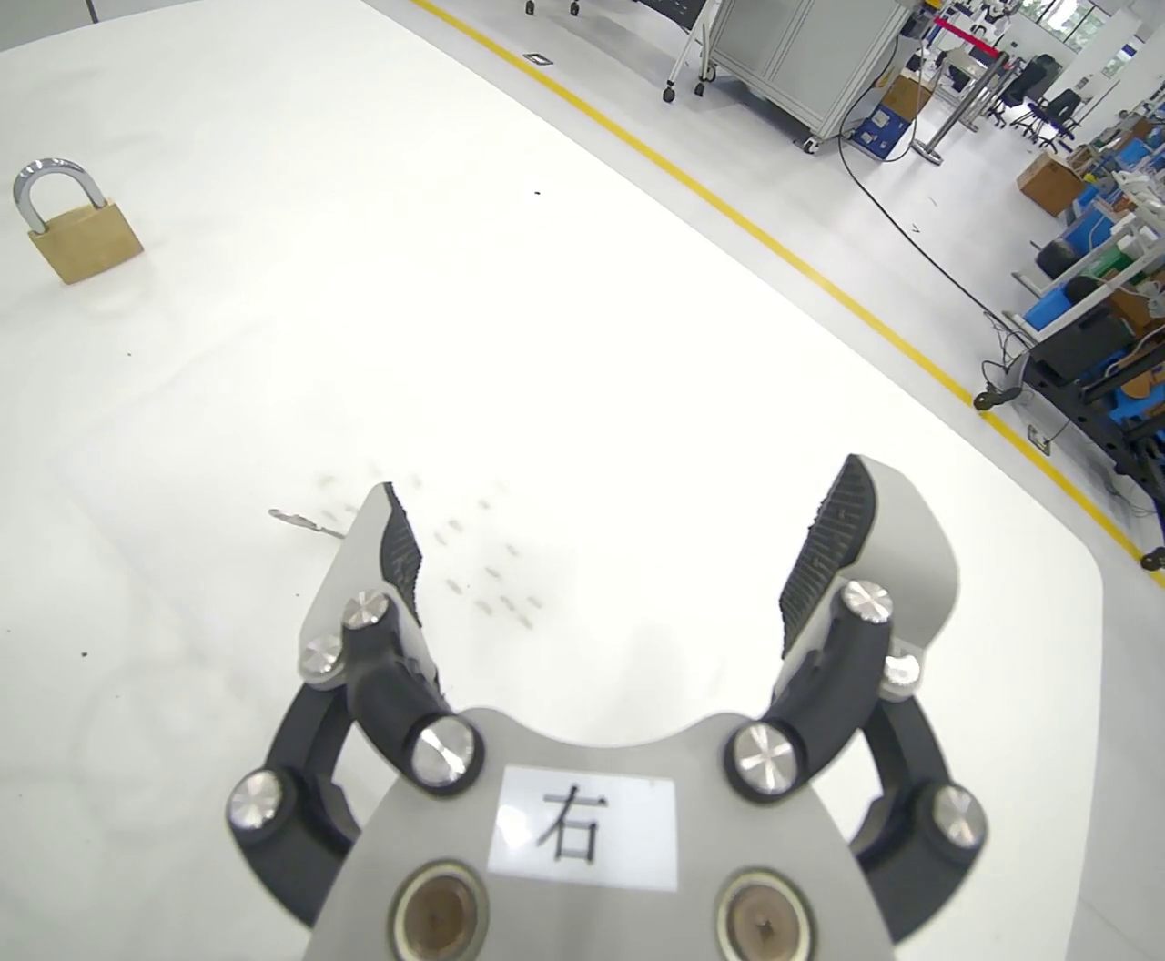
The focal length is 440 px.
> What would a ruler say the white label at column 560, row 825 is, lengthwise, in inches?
I'd guess 0.9in.
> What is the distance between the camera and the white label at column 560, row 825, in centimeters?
5.1cm from the camera.
